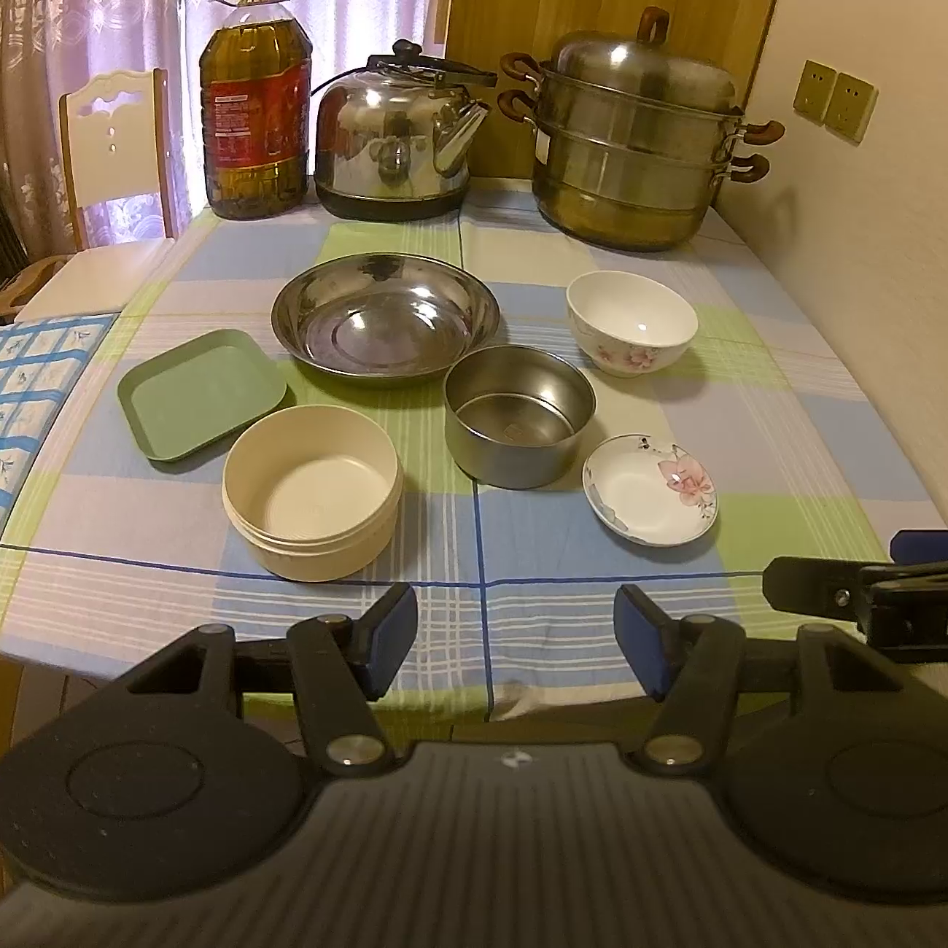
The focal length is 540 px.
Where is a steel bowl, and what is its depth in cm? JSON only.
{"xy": [369, 317], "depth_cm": 51.0}
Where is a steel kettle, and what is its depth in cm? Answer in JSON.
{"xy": [402, 119], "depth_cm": 58.3}
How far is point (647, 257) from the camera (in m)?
0.688
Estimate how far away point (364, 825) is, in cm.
4.6
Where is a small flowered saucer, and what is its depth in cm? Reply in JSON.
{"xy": [645, 488], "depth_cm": 41.3}
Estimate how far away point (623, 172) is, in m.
0.597
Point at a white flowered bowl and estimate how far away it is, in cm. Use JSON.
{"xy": [632, 324], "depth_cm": 51.4}
